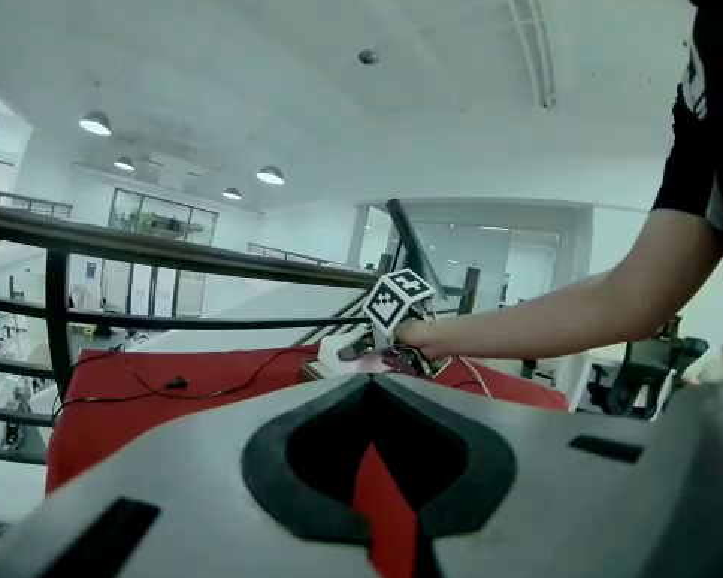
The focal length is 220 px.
sensor-to-spot at (554, 136) distance	1.83 metres
the spot at (251, 302) camera depth	2.29 metres
the spot at (326, 169) depth estimate	4.49 metres
lens-to-spot at (525, 363) distance	2.83 metres
the spot at (351, 54) distance from viewpoint	2.01 metres
